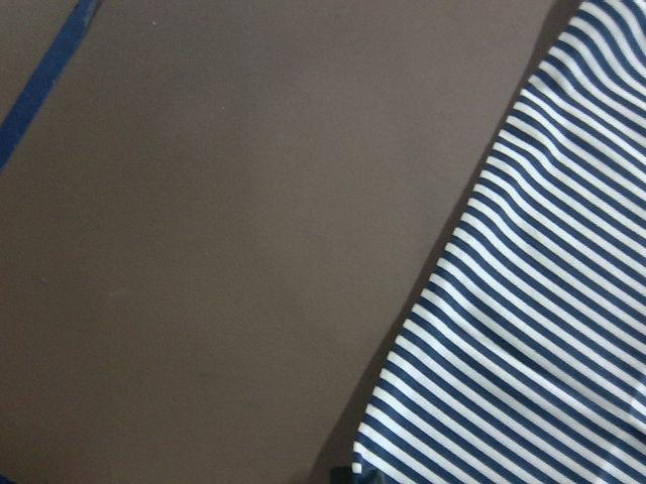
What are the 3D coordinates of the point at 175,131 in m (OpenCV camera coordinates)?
(-0.057, -0.044, 0.181)

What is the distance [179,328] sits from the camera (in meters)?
0.171

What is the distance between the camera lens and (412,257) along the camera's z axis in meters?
0.175

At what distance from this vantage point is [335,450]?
166 millimetres

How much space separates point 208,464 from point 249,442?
16 millimetres

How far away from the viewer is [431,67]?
7.31 inches

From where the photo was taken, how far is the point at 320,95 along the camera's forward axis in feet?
0.602

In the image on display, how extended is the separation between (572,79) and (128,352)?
19.8 centimetres

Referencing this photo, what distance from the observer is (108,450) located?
6.48 inches

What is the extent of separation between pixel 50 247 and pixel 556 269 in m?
0.188

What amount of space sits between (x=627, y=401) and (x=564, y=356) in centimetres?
2.7

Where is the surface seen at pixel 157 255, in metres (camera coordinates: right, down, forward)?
(-0.061, 0.004, 0.174)

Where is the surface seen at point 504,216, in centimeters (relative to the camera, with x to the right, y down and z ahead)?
(6.7, -1.1, 17.5)

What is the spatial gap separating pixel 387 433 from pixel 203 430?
0.212 ft

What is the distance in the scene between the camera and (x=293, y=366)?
169mm

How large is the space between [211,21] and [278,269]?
10.3 centimetres

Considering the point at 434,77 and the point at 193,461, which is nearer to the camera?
the point at 193,461

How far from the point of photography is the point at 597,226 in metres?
0.177

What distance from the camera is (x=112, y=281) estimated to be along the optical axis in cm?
17.3
